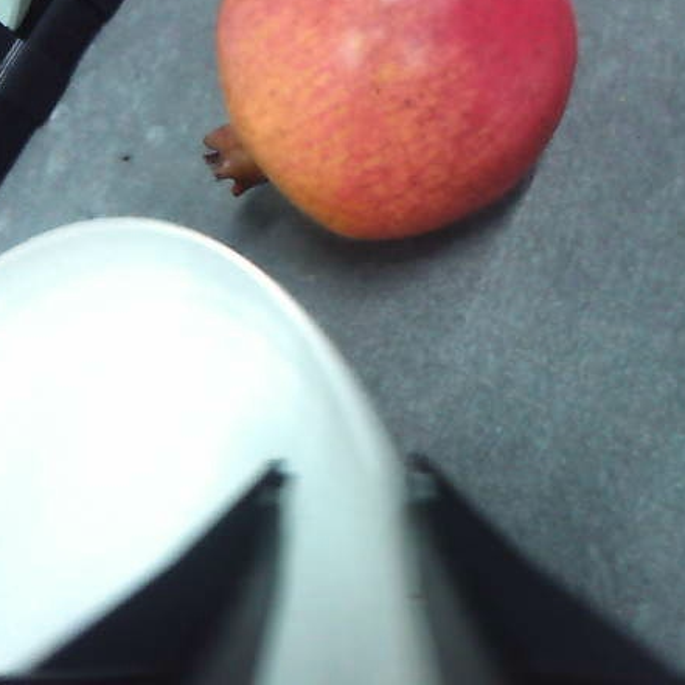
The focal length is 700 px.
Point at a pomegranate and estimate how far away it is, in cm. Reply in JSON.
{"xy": [396, 72], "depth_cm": 13.4}
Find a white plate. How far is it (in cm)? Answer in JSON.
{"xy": [89, 398], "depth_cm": 20.5}
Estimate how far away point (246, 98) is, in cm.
14.8
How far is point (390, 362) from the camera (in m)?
0.180
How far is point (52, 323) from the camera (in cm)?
21.1
